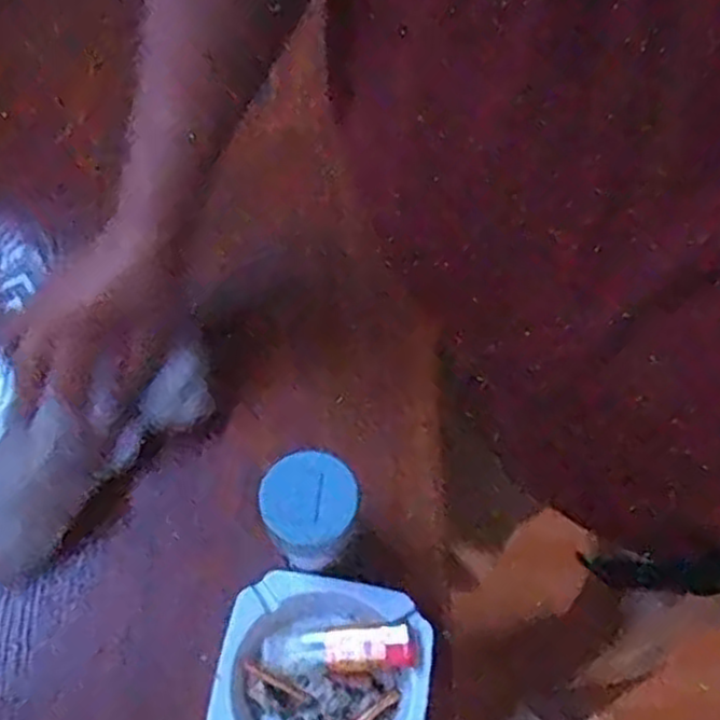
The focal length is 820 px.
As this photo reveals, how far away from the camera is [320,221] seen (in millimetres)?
499

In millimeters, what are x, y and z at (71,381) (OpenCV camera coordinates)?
(-170, 12, 478)

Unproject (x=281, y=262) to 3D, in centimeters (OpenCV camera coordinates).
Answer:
(-4.7, -5.9, 49.8)

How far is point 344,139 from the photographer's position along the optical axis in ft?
1.60

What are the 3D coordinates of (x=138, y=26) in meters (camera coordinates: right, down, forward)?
(-0.118, -0.177, 0.439)

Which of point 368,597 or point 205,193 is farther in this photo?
point 205,193

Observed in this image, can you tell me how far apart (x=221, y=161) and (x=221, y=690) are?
291 mm

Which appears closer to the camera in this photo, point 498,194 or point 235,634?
point 235,634

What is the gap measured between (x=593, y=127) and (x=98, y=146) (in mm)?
278

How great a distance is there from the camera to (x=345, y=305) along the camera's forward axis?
505mm

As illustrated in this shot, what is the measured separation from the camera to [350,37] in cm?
47.2

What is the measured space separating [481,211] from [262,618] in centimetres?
26.3

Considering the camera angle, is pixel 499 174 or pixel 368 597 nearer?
pixel 368 597

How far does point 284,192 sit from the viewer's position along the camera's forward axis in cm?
49.1

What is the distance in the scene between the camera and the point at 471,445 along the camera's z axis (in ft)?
1.63

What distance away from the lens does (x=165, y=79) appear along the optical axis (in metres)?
0.46

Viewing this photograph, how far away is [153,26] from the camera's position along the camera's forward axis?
17.39 inches

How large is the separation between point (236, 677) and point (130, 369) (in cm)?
18.9

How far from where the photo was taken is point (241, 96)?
1.548ft

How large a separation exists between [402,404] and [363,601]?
0.411 feet

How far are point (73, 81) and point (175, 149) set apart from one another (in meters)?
0.06
